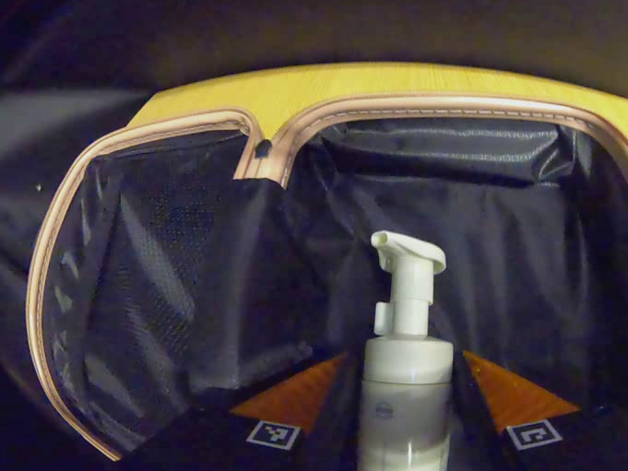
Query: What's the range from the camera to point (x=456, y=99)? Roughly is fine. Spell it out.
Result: six inches
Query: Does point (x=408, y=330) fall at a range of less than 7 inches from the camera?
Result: yep
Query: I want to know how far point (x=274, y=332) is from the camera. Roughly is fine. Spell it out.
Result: five inches
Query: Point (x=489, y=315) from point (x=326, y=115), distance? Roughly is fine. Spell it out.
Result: seven inches
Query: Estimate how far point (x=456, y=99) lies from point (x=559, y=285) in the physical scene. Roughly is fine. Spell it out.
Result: six inches
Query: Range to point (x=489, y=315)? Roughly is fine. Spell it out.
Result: six inches
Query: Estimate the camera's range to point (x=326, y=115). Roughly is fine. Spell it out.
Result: seven inches
